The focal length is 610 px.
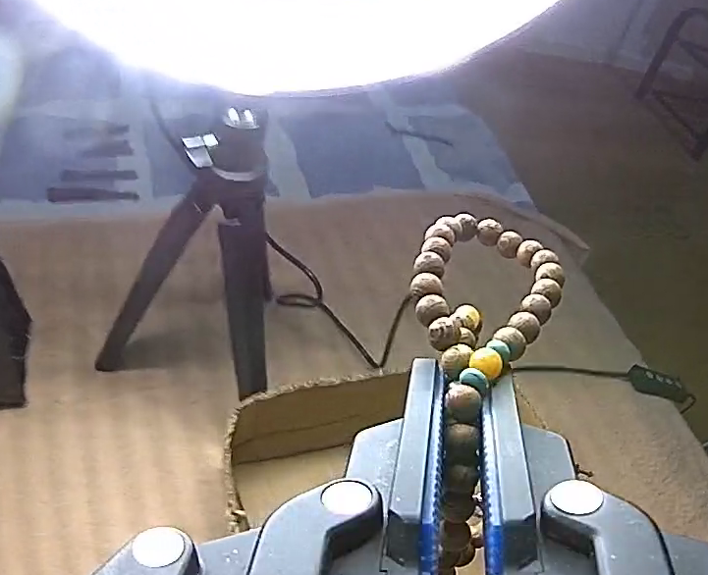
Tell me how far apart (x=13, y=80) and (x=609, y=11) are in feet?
6.089

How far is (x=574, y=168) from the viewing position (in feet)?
4.396

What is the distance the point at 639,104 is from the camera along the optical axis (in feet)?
5.719

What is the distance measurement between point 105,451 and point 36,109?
379 mm

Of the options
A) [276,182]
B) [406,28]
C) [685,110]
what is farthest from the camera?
[685,110]

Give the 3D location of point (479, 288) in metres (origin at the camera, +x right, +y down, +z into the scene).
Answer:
(0.102, 0.002, 0.488)

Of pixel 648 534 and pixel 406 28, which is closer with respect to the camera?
pixel 648 534

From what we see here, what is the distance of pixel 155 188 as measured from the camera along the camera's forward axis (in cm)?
49.6

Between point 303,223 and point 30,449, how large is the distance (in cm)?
27.9

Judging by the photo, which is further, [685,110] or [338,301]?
[685,110]

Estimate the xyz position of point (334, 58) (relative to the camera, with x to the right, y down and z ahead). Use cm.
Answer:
(-0.9, -8.5, 21.5)

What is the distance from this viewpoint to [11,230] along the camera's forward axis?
41.1cm

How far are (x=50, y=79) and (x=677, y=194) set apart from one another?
141.4 centimetres

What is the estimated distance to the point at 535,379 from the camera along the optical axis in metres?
0.432

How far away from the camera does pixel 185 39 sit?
0.653 ft

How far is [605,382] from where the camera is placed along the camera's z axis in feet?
1.464

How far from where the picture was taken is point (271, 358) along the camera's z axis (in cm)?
40.0

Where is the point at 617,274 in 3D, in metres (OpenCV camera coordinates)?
(0.507, -0.020, 1.094)

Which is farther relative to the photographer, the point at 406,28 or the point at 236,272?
the point at 236,272

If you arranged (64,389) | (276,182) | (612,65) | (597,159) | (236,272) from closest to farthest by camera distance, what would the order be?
1. (236,272)
2. (64,389)
3. (276,182)
4. (597,159)
5. (612,65)

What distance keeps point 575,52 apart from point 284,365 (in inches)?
73.43

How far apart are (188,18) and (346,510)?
178 millimetres

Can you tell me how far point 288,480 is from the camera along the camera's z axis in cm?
33.2
